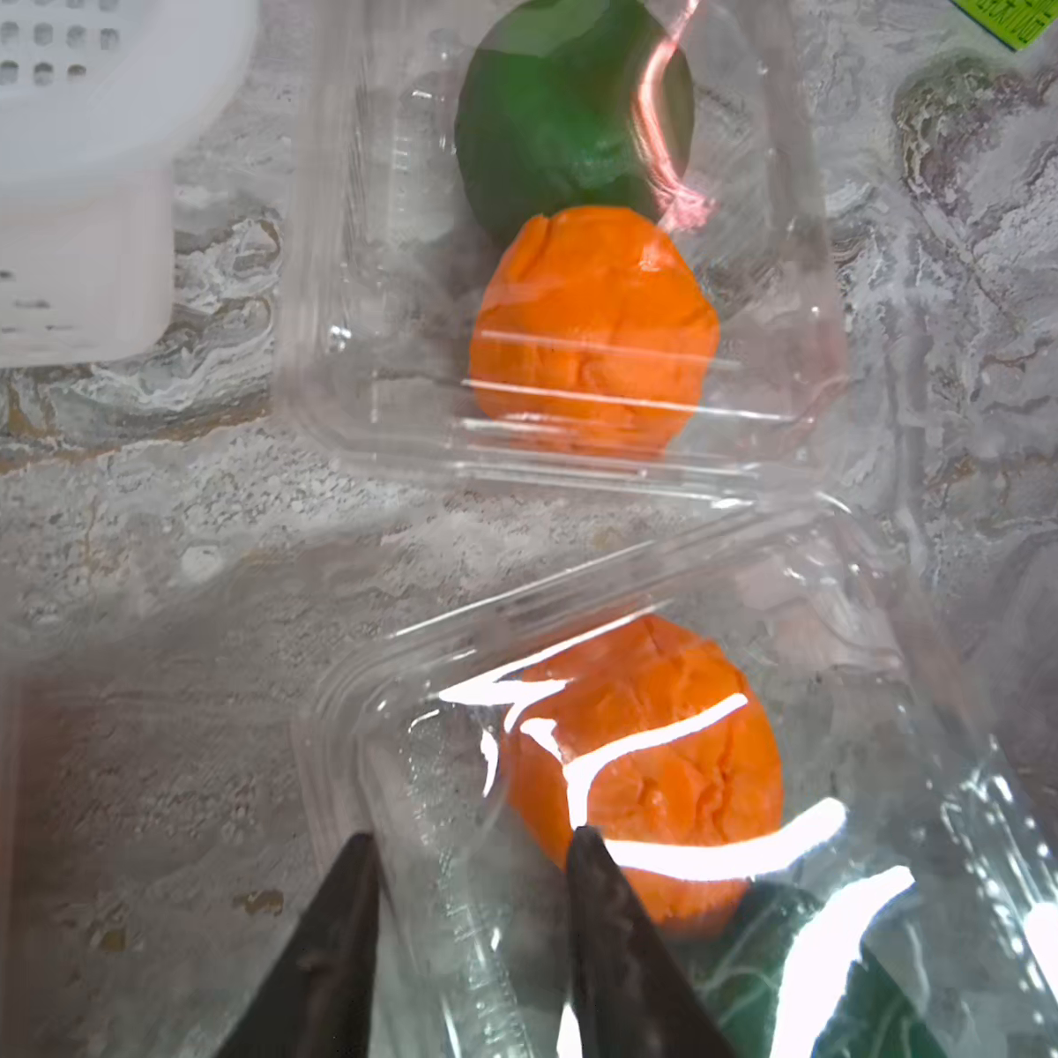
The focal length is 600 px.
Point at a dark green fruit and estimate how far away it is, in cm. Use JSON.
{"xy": [549, 121], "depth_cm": 16.4}
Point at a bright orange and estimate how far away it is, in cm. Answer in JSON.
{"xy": [651, 760], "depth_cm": 13.2}
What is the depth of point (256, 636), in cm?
16.3
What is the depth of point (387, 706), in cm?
16.5
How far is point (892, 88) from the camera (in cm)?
27.9
